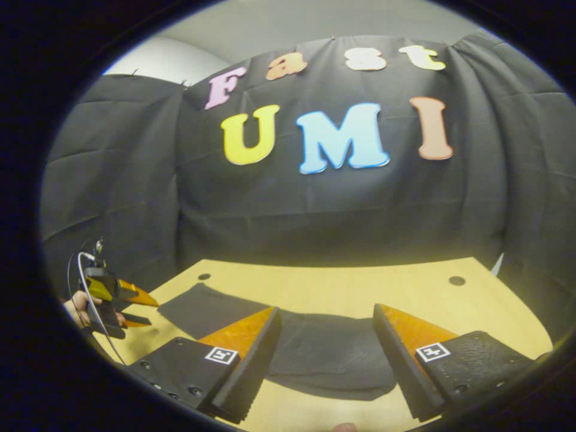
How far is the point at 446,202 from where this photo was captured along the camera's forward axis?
58.0 cm

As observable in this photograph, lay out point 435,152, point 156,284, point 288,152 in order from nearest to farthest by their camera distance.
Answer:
point 435,152
point 288,152
point 156,284

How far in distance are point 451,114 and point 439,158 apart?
0.837ft

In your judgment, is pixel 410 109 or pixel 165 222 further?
pixel 165 222

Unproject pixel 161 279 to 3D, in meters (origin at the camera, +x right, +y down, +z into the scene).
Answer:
(-0.946, 0.474, 1.145)

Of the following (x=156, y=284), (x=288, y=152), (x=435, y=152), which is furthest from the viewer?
(x=156, y=284)

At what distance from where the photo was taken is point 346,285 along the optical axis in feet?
1.733

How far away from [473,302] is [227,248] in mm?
1114

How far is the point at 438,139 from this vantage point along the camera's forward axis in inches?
21.40

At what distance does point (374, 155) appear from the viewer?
2.184 feet

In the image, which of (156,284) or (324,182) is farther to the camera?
(156,284)

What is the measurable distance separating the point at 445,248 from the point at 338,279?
1.587ft

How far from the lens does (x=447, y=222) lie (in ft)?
1.930

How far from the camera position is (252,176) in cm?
92.2

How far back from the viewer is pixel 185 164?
1.130 meters

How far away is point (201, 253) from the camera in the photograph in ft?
3.894

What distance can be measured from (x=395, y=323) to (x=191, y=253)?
4.544 ft

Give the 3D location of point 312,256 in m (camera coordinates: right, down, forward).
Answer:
(0.106, 0.201, 0.851)

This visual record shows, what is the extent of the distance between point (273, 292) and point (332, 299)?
178 millimetres

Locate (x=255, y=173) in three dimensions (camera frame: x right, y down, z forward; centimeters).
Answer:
(-15.8, -23.2, 91.2)

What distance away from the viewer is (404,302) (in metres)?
0.373

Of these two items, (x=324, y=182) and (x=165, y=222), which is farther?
(x=165, y=222)

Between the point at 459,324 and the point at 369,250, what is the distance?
0.527 m
